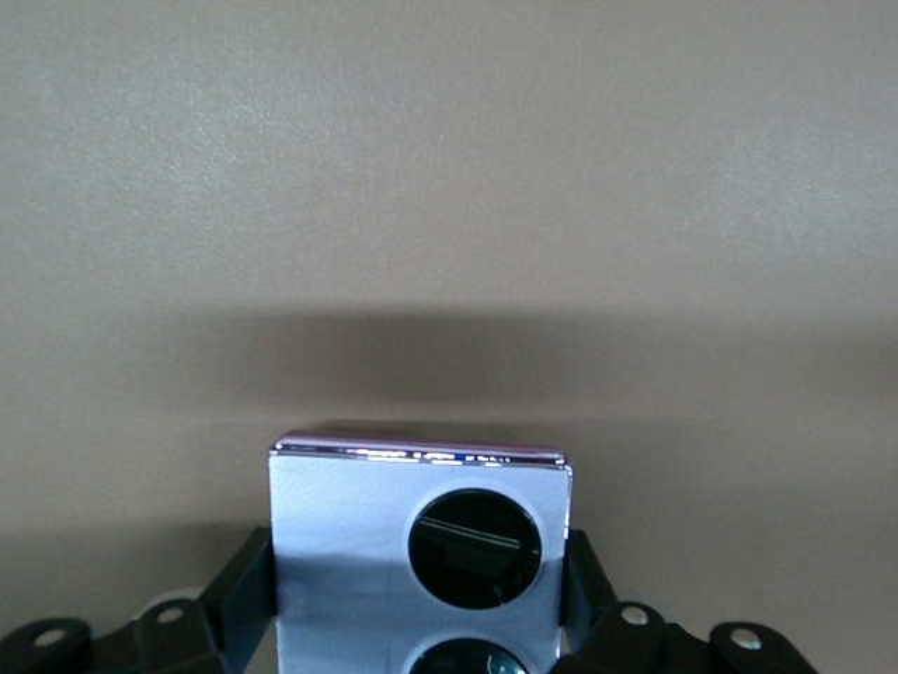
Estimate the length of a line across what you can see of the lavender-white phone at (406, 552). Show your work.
Physical size ≈ 7.1 cm
Edge pixels: (275, 552), (563, 552)
Size in the image = 563 − 275 = 288 px
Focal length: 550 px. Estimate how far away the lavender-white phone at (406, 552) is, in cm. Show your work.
Distance = focal length × physical size / size in the image = 550 × 7.1 / 288 = 13.6 cm
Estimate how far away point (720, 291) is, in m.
0.180
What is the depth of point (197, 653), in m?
0.092
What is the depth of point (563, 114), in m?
0.160
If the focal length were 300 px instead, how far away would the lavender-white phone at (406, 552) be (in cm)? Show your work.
Distance = focal length × physical size / size in the image = 300 × 7.1 / 288 = 7.4 cm
